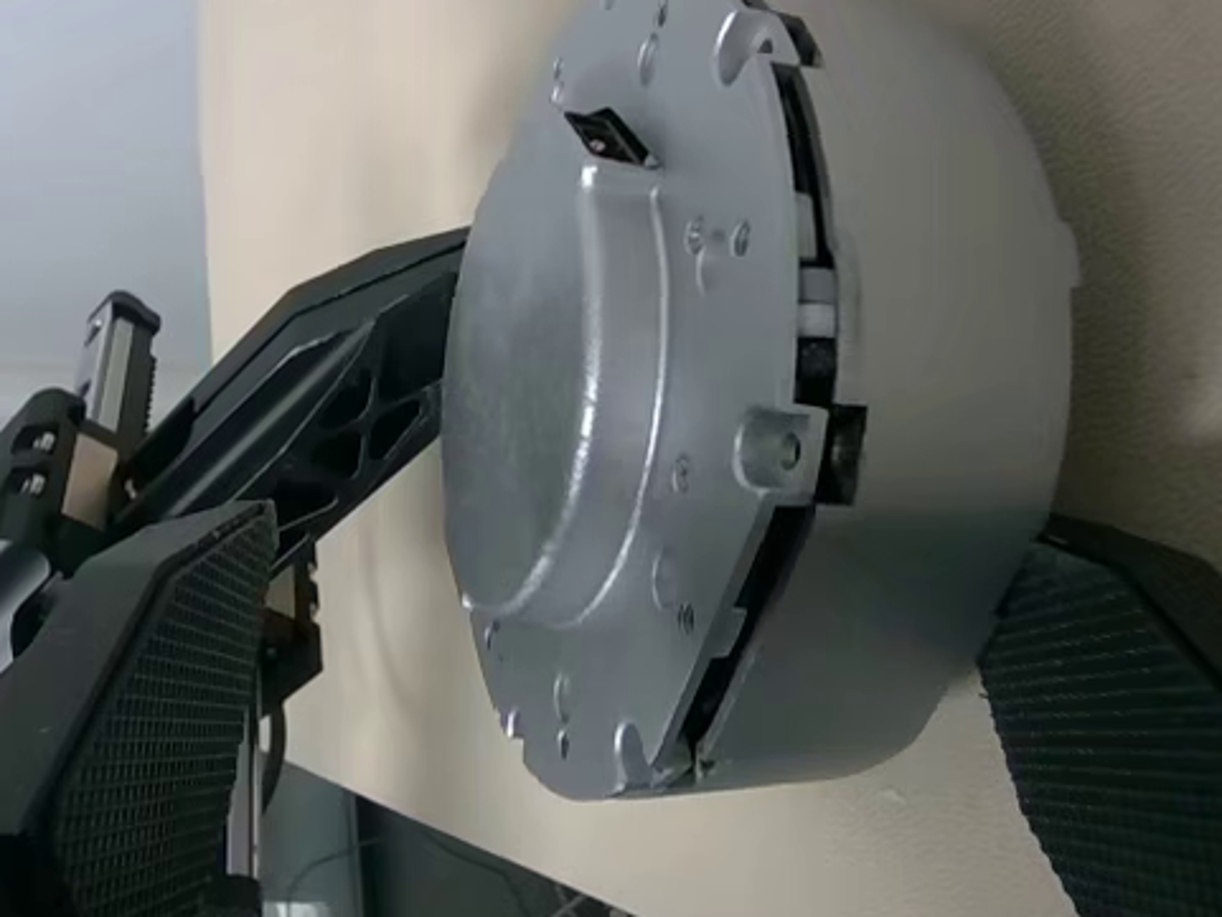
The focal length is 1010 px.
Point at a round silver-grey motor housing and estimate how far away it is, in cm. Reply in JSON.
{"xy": [758, 369], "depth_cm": 7.4}
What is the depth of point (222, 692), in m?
0.084
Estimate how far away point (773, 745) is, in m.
0.083
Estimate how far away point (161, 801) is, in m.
0.071
